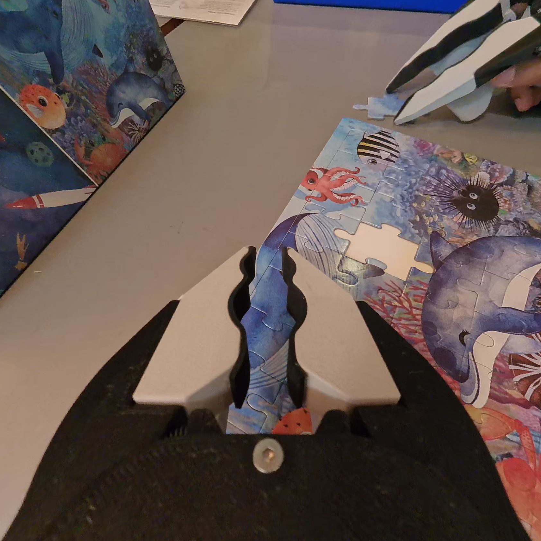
Operator: Can you tell how far the surface at (x=532, y=470) is from the camera?
Robot: 13.6 centimeters
Operator: I want to know how far the assembled puzzle at (x=466, y=270) is from the camera.
Robot: 18.9 centimeters
Operator: I'm wondering how far the assembled puzzle at (x=466, y=270) is from the surface at (x=532, y=470).
Robot: 12.1 centimeters
